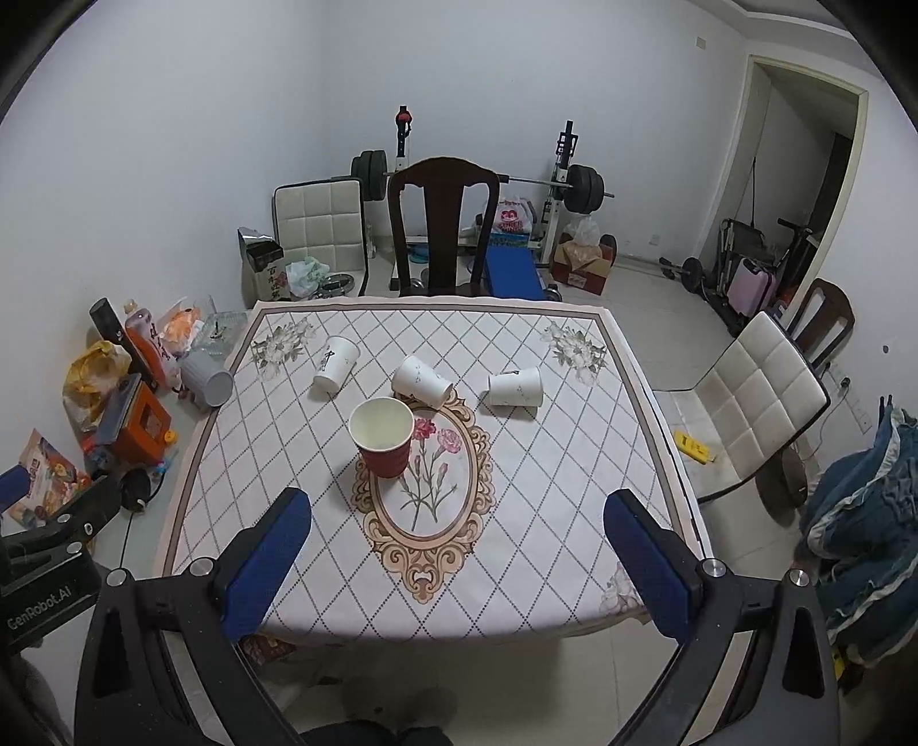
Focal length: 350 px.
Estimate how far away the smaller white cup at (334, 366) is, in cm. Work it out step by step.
Physical size ≈ 10.3 cm
Edges: (323, 389), (348, 339)
Size in the image = sqrt((348 - 323)^2 + (389 - 339)^2) = 56 px
Distance from the camera = focal length * physical size / size in the image = 350 * 10.3 / 56 = 64.4 cm
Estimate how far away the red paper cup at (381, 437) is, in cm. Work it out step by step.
Physical size ≈ 8.2 cm
Edges: (351, 437), (411, 437)
Size in the image = 411 - 351 = 60 px
Distance from the camera = focal length * physical size / size in the image = 350 * 8.2 / 60 = 47.8 cm
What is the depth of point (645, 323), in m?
2.112
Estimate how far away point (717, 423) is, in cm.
97.2
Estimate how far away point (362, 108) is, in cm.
163.3
